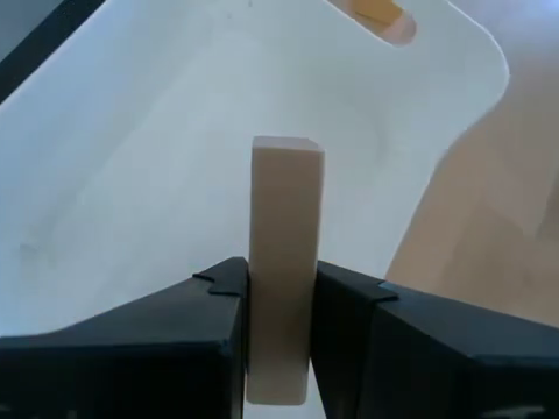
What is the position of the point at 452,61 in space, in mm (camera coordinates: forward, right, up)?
(179, 78, 68)

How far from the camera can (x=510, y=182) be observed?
268 mm

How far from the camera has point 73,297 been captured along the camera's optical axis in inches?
6.53

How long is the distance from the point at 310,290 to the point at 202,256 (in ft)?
0.36

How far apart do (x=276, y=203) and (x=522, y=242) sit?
23.4 cm

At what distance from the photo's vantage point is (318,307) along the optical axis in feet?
0.29

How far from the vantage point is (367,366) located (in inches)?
2.76

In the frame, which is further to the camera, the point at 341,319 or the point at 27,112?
the point at 27,112

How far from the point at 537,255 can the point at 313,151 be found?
240 mm

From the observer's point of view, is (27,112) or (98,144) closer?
(27,112)

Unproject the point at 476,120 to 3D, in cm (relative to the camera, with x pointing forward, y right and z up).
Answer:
(17.3, 8.6, 3.9)

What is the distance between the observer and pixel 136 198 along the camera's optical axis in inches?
7.33

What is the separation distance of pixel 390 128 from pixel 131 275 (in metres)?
0.16

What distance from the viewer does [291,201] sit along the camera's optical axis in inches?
3.38

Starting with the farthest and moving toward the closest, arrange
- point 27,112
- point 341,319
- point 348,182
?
point 348,182 → point 27,112 → point 341,319

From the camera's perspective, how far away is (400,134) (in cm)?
21.3

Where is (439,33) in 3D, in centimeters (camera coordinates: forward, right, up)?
(17.6, 7.1, 7.9)

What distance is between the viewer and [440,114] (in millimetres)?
186

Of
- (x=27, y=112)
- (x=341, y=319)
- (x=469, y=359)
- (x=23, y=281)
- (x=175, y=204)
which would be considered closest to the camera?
(x=469, y=359)

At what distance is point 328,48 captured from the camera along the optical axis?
21.0 cm

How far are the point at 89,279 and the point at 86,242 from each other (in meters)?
0.02

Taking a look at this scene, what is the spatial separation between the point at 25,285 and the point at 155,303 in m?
0.13
